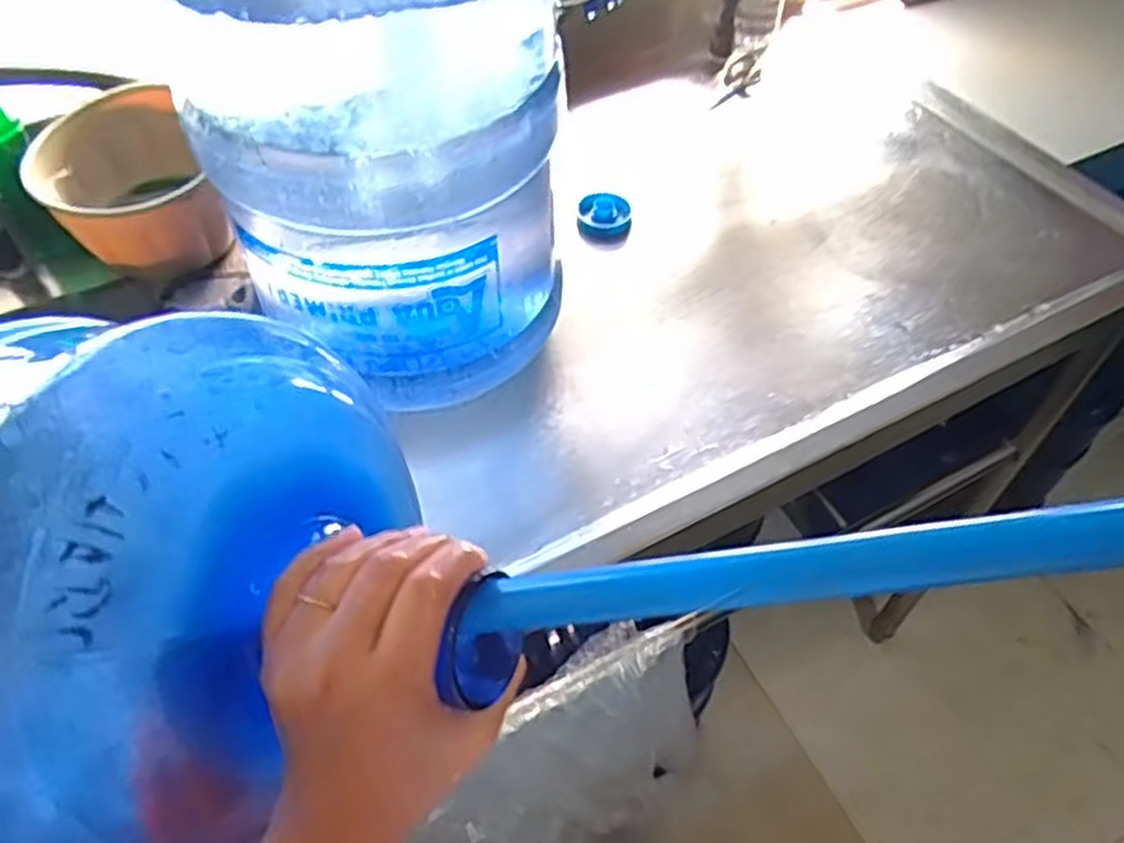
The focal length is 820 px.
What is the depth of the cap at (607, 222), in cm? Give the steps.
Endpoints: (576, 218), (632, 218)
Real size ≈ 5.5 cm
Apparent size = 632 - 576 = 56 px
Depth = focal length * real size / apparent size = 820 * 5.5 / 56 = 80.5 cm
